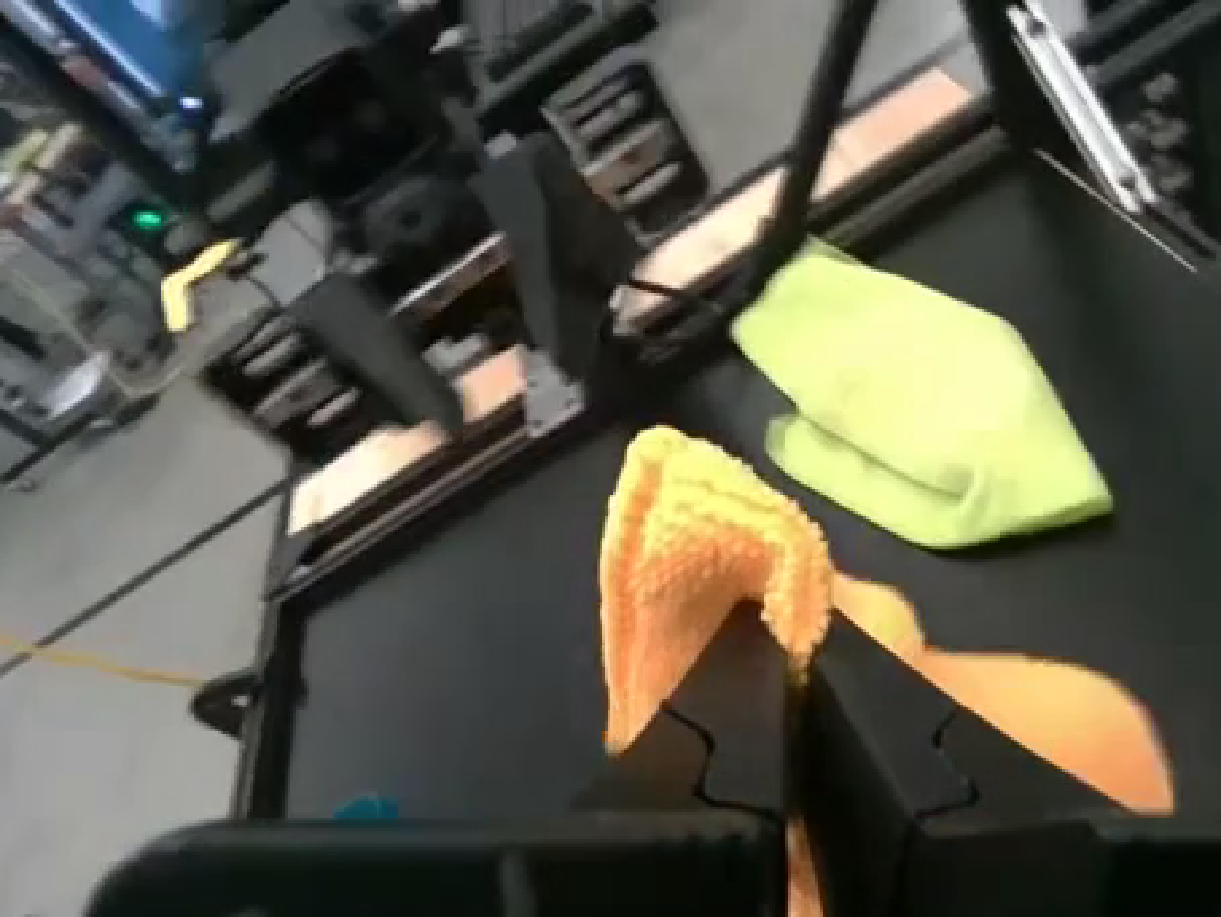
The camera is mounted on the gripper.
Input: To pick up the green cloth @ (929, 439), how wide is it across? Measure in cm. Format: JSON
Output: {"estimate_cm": 13.7}
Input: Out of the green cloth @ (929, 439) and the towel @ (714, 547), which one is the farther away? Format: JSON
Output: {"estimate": "green cloth"}
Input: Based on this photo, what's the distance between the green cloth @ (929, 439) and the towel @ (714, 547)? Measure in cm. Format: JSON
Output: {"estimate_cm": 40.2}
